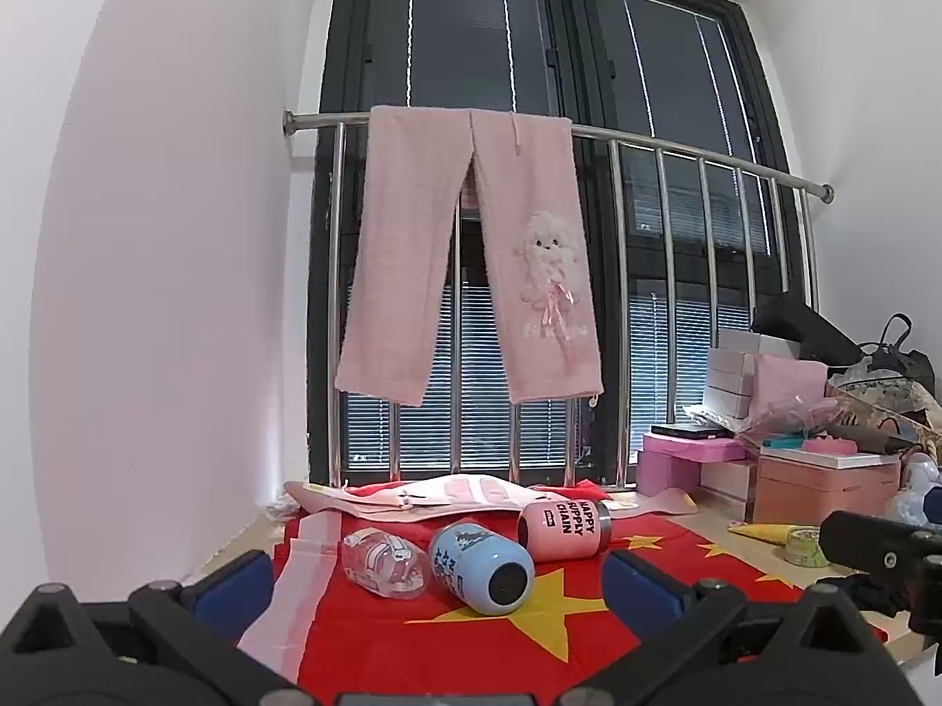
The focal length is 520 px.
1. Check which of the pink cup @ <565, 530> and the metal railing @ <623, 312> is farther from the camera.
the metal railing
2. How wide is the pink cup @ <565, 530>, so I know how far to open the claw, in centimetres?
~8.4 centimetres
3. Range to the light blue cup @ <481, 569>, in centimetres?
~49.9 centimetres
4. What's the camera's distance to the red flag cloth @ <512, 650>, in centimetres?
~43.1 centimetres
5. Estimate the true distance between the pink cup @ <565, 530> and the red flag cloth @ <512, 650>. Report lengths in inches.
~10.1 inches
